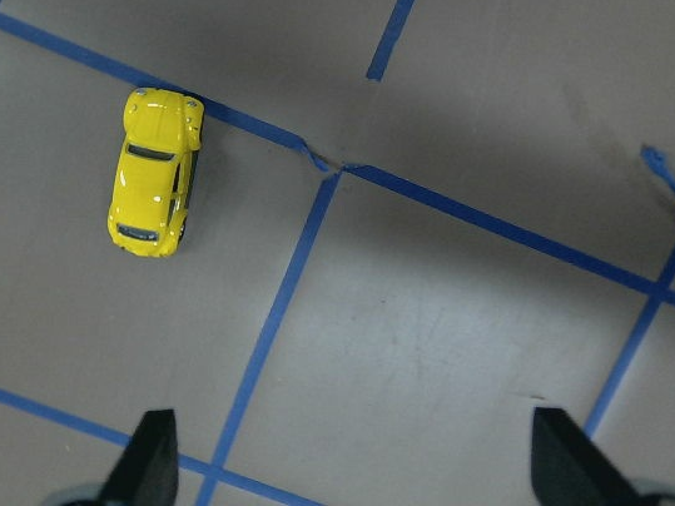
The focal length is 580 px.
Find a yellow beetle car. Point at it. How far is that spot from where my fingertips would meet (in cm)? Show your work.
Where the fingertips would meet: pixel (356, 415), depth ≈ 16.0 cm
Yellow beetle car: pixel (148, 212), depth ≈ 35.3 cm
Forward = object depth - fingertip depth = 35.3 - 16.0 = 19.3 cm
Right of the fingertips ≈ -11.2 cm
Down from the fingertips ≈ -5.4 cm
Straight-line distance = √(forward² + right² + down²) = √(19.3² + (-11.2)² + (-5.4)²) = 23.0 cm
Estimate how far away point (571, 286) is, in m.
0.402
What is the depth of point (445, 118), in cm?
38.2
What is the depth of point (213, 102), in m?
0.379
